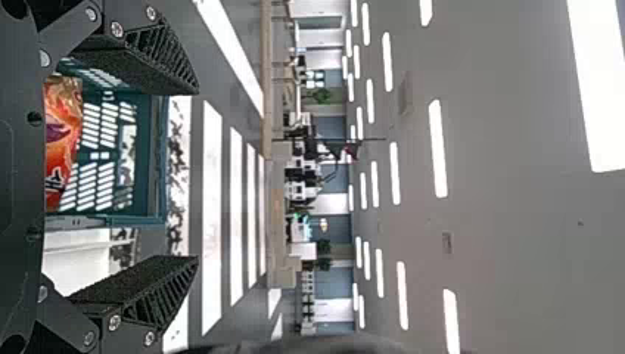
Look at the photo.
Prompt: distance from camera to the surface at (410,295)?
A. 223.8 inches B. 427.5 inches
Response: A

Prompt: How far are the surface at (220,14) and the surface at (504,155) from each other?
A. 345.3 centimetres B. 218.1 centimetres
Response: A

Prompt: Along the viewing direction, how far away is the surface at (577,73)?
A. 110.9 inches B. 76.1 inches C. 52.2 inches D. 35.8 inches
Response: B

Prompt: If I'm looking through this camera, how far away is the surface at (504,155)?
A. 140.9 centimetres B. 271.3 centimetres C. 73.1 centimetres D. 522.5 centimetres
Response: B

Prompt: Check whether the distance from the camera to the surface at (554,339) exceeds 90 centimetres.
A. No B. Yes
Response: B

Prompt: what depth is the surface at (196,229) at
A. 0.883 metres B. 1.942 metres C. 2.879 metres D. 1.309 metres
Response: C

